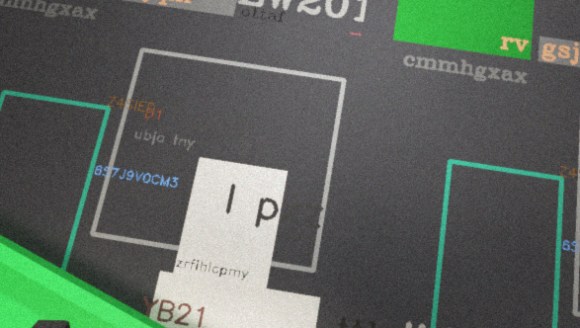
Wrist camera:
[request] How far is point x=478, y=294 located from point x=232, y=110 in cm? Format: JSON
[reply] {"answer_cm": 14.3}
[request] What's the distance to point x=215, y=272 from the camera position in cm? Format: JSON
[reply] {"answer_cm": 24.4}
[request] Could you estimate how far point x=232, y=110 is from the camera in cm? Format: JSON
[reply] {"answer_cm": 26.6}
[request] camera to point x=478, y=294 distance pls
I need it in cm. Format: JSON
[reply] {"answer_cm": 23.6}
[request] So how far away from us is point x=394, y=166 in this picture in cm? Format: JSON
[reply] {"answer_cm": 25.5}
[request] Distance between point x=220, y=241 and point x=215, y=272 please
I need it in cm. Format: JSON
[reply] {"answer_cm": 1.4}
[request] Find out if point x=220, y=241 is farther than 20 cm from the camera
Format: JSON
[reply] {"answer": true}
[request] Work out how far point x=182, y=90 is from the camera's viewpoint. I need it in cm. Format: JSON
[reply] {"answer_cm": 27.0}
